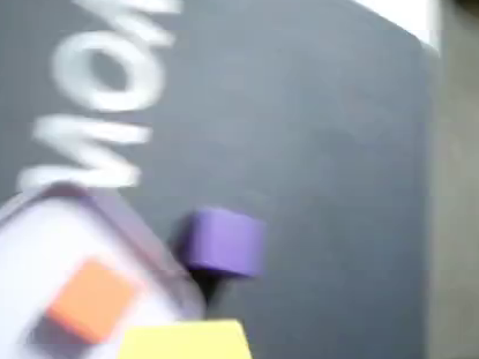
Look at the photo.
(1) What distance is the purple block near (x=224, y=244) from the camera at? (in metres) A rough figure will do. Number only.
Solution: 0.16
(2) the orange block near (x=98, y=296) broader than 0.048 m
Solution: no
(3) Report the depth value at the orange block near (x=98, y=296). (in metres) A rough figure will do. Number only.
Solution: 0.14
(4) How far is the purple block near (x=224, y=244) to the orange block near (x=98, y=296)? (in metres) A rough figure will do. Number only.
Solution: 0.05
